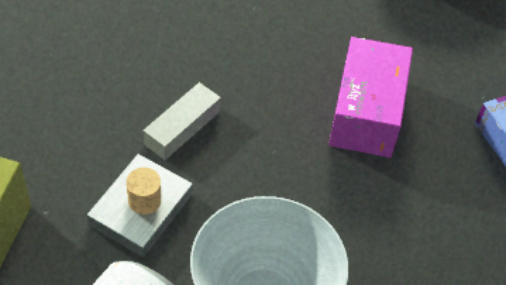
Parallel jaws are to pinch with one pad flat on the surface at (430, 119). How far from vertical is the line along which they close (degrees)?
0 degrees
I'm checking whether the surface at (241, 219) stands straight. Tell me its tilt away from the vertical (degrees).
27 degrees
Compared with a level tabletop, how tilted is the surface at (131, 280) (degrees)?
17 degrees
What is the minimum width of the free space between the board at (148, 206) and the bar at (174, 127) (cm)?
1.5 cm
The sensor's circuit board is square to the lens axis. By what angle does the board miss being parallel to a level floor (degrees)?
36 degrees
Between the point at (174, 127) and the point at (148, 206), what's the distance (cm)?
8.1 cm
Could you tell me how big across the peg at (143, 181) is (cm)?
2.5 cm
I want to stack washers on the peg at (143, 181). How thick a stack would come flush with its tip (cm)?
2.6 cm
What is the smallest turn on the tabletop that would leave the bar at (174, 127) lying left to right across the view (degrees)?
50 degrees
